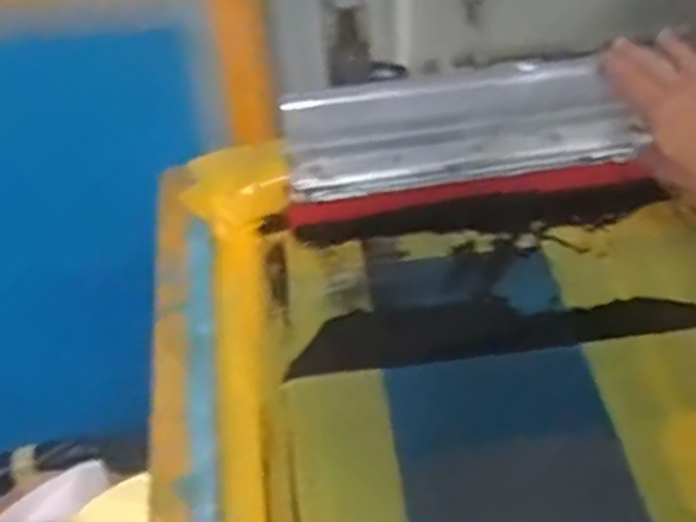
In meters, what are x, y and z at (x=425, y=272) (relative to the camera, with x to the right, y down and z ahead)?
(0.066, 0.009, 0.711)

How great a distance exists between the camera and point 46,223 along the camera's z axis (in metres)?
1.006

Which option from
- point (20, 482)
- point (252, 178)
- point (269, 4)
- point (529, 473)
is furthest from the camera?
point (269, 4)

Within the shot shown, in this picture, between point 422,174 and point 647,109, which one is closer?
point 647,109

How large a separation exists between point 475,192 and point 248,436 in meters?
0.282

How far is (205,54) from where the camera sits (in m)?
1.108

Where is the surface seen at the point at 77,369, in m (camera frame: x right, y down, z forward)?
(-0.323, 0.129, 1.050)

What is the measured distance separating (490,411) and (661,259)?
22.2cm

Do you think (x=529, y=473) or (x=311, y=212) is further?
(x=311, y=212)

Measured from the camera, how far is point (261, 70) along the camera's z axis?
44.75 inches

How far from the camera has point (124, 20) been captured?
1052mm

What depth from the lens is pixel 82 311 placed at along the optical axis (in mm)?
1032

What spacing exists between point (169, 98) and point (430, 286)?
50.4 cm

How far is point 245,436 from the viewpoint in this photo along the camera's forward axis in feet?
2.004

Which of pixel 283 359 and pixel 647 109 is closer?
pixel 647 109

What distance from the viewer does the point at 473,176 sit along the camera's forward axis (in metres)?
0.723

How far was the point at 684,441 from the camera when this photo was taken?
587 mm

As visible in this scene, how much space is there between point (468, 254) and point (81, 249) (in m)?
0.502

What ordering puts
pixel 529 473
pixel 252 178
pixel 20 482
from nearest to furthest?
pixel 529 473
pixel 252 178
pixel 20 482

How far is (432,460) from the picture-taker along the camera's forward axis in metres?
0.602

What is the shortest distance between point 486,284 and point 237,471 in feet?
0.822

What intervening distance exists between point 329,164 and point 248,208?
9.0 cm

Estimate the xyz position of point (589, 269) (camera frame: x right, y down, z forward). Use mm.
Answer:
(205, 7, 704)
